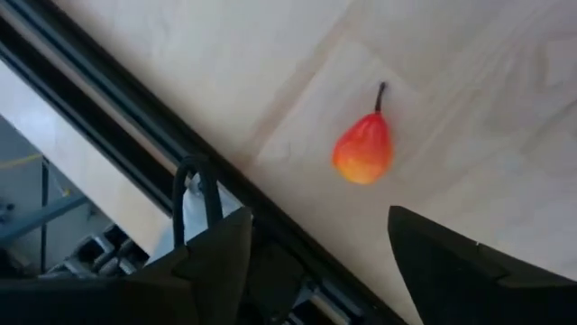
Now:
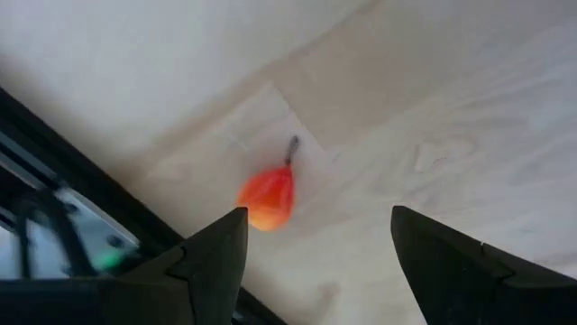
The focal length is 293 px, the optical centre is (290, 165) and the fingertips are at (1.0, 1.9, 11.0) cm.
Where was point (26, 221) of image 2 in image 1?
[183, 196]
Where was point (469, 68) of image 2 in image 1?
out of view
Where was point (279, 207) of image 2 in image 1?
[375, 156]
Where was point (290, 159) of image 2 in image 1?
[380, 106]
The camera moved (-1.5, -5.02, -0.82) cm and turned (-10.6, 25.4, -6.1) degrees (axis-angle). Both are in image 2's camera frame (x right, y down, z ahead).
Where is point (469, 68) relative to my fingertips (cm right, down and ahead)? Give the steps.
Same point in image 1: out of view, so can't triangulate
Depth ≈ 11.8 cm
Right of the camera = (x − centre x) × depth / focal length = (469 − 290) × 11.8 / 293 = 7.2 cm
Down from the camera = (y − centre y) × depth / focal length = (68 − 165) × 11.8 / 293 = -3.9 cm
From the fingertips = (right, down, depth) − fingertips = (7.2, -3.9, 11.8) − (1.0, 1.9, 11.0) = (6.2, -5.8, 0.8) cm
Between the fingers? no
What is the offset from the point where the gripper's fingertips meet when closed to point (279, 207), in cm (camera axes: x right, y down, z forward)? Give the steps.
Same point in image 1: (375, 156)
Lens distortion: small
With the camera's turn undone = (375, 156) rotated by (10.6, -25.4, 6.1) degrees = (246, 103)
Parallax in y = 103 − 207 = -104 px
Pixels from centre = 103 − 165 = -62 px
Depth = (focal length × move down − pixels from centre × move ahead) / parallax = (293 × (-5.02) − (-62) × (-0.82)) / (-104) = (-1470.86 − 50.84) / (-104) = -1521.7 / (-104) = 14.6 cm
Right of the camera = (x − centre x) × depth / focal length = (279 − 290) × 14.6 / 293 = -0.5 cm
Down from the camera = (y − centre y) × depth / focal length = (207 − 165) × 14.6 / 293 = 2.1 cm
From the fingertips = (right, down, depth) − fingertips = (-0.5, 2.1, 14.6) − (1.0, 1.9, 11.0) = (-1.5, 0.2, 3.6) cm
Between the fingers? no
